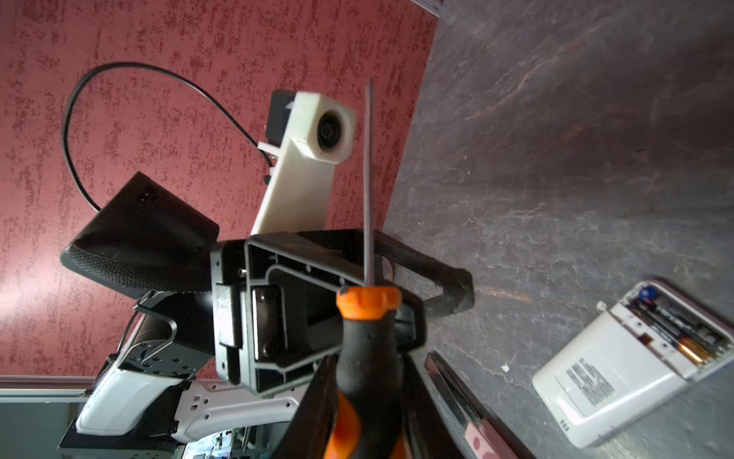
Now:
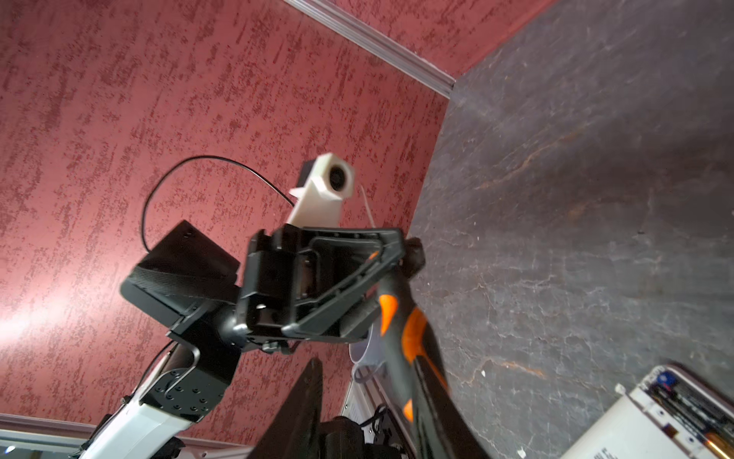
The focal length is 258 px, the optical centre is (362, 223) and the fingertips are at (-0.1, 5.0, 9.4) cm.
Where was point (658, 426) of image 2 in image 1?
[635, 336]
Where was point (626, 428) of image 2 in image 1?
[604, 340]
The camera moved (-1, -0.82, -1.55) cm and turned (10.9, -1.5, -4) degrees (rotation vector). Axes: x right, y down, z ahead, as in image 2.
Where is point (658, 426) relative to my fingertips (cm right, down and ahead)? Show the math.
Same point in image 1: (635, 336)
Lens distortion: small, but non-square pixels can throw off triangulation
Estimated depth ≈ 17.7 cm
Right of the camera ≈ 20.4 cm
Down from the camera ≈ 13.1 cm
From the fingertips = (right, down, depth) - fingertips = (20.4, 13.1, 17.7) - (-0.1, 5.0, 9.4) = (20.5, 8.1, 8.3) cm
Between the fingers? no
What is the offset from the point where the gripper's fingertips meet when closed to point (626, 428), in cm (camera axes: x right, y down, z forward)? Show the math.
Same point in image 1: (604, 340)
Lens distortion: small, but non-square pixels can throw off triangulation
Estimated depth ≈ 18.9 cm
Right of the camera ≈ 19.4 cm
Down from the camera ≈ 14.2 cm
From the fingertips = (right, down, depth) - fingertips = (19.4, 14.2, 18.9) - (-0.1, 5.0, 9.4) = (19.5, 9.2, 9.5) cm
Between the fingers? no
